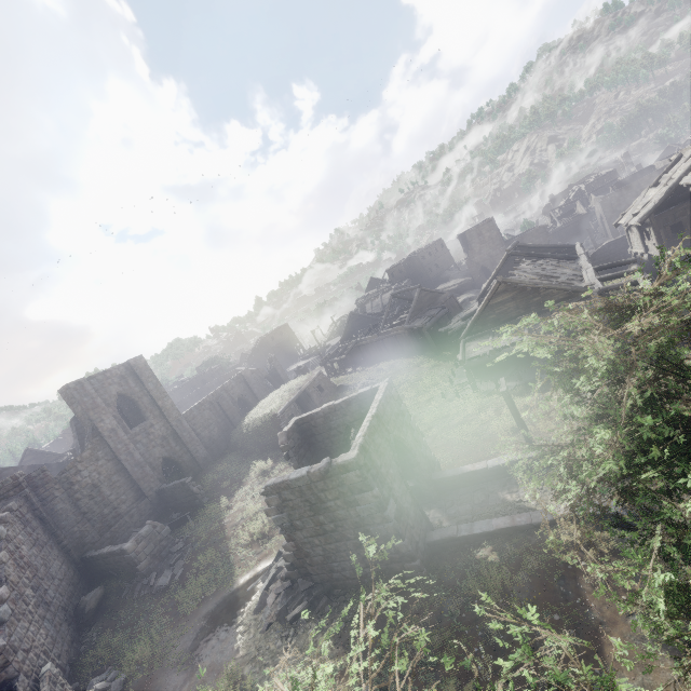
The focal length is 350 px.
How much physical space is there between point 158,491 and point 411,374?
22.9 meters

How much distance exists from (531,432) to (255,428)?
806 inches

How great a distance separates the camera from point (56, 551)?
19016mm

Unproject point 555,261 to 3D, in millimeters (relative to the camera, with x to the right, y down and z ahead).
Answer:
(16895, -6732, 27797)

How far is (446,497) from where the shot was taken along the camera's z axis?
49.0 feet

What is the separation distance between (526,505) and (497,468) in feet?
6.72

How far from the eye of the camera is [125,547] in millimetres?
17703

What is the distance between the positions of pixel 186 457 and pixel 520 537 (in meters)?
25.8

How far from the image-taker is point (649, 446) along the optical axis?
2.91 m

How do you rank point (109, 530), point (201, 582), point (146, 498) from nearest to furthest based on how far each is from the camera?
1. point (201, 582)
2. point (109, 530)
3. point (146, 498)

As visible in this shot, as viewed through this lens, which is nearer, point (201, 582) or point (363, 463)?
point (363, 463)

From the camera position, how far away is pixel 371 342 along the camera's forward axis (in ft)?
139

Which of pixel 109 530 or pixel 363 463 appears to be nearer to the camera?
pixel 363 463

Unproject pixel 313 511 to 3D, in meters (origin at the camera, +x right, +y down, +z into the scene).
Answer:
(-1.11, 5.78, 12.05)

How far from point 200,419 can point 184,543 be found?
12557 millimetres

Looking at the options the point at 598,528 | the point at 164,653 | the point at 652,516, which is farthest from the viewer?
the point at 164,653

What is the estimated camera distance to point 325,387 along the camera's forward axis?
112ft

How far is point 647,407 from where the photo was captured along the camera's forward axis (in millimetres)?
2861

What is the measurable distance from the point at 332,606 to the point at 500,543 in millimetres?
6431

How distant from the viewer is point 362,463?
430 inches

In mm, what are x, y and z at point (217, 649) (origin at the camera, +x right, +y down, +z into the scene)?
(-4768, 11326, 12875)

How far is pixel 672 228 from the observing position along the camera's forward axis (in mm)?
29219

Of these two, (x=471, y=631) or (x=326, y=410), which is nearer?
(x=471, y=631)
